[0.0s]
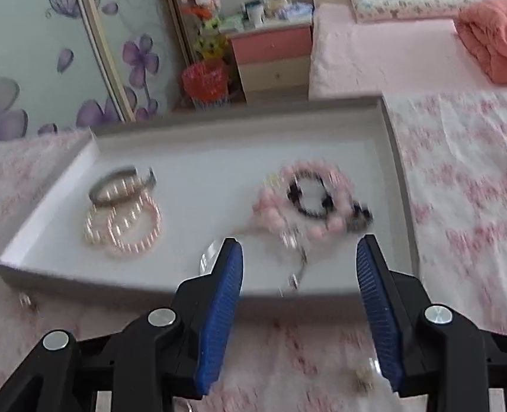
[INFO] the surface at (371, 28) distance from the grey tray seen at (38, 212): 60.3 inches
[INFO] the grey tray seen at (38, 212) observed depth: 12.5 inches
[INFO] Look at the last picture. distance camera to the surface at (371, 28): 55.7 inches
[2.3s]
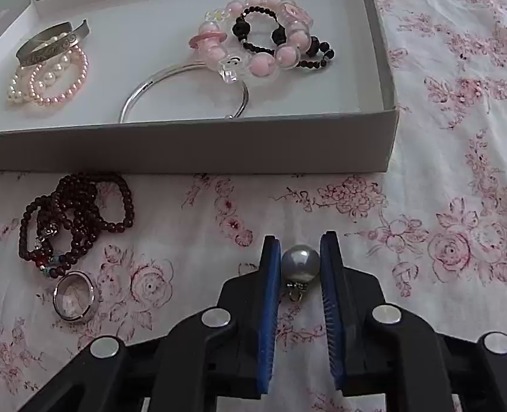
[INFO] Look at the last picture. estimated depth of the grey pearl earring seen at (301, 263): 4.9 inches
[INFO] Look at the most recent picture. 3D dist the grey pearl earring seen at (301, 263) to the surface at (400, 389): 2.8 inches
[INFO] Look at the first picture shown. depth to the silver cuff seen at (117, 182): 13.5 inches
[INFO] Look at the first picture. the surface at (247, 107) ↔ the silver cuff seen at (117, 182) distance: 5.8 inches
